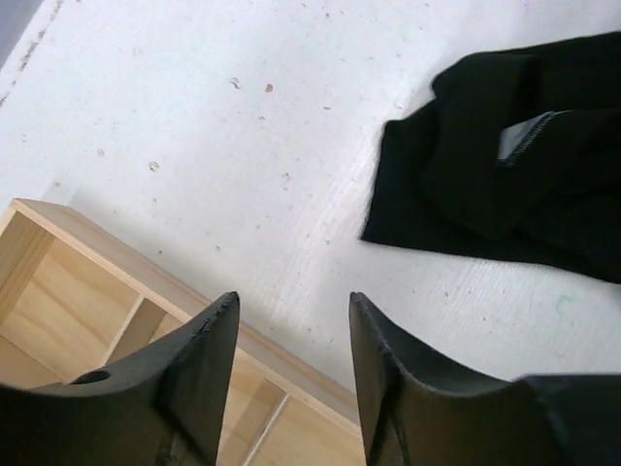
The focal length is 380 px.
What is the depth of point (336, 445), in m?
0.26
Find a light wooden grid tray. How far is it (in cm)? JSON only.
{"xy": [84, 301], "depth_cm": 28.7}
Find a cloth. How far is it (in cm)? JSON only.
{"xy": [503, 170], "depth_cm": 26.4}
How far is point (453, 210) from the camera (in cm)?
26.6
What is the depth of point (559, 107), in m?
0.27
